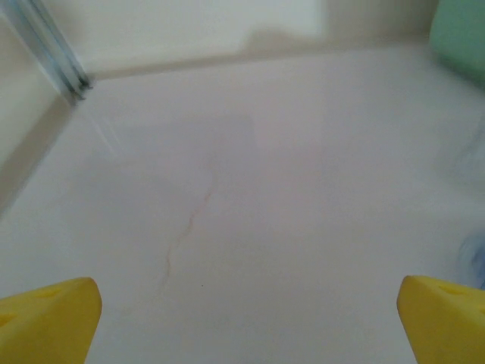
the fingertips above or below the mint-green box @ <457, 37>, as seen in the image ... below
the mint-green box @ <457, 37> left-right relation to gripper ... right
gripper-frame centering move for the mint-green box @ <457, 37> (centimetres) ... 20 right, then 7 up
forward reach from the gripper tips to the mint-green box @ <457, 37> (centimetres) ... 25
